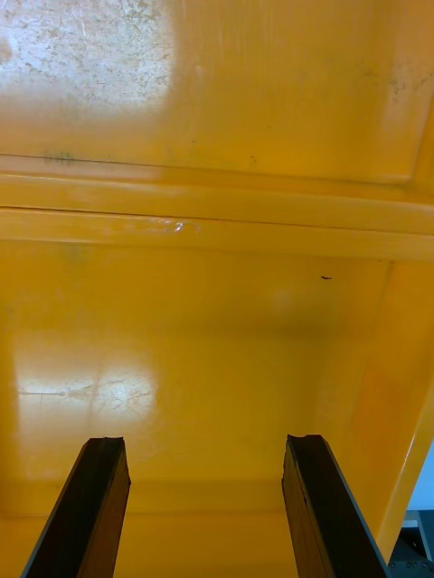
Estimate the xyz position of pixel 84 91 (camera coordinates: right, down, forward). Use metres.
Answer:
(-0.072, -0.110, 0.204)

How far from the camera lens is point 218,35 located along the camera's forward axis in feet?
0.655

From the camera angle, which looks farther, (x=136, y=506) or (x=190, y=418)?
(x=136, y=506)

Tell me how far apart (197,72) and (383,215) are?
0.435 feet

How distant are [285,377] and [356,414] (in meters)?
0.076

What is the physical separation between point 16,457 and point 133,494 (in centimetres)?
10.5

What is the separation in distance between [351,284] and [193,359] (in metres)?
0.131

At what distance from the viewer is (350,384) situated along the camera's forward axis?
0.292 meters

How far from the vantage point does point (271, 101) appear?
0.214 meters

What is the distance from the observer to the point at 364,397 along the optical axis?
0.946 ft

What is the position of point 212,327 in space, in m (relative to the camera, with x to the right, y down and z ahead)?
(0.003, 0.035, 0.264)

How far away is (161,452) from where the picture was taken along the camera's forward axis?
30.3 centimetres

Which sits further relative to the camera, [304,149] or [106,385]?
[106,385]

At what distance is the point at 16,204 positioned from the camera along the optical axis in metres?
0.161

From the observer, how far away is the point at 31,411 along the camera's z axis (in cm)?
27.9

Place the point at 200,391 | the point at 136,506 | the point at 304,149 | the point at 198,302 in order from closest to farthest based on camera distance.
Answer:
1. the point at 304,149
2. the point at 198,302
3. the point at 200,391
4. the point at 136,506

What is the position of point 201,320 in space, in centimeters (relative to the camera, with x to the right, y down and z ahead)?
(-0.5, 2.9, 26.1)

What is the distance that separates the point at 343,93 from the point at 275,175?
0.205 feet

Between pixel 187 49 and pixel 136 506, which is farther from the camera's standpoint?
pixel 136 506

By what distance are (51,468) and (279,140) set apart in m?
0.316

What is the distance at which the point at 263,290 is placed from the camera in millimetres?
257

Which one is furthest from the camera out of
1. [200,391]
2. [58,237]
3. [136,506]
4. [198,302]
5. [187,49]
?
[136,506]

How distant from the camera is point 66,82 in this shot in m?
0.202
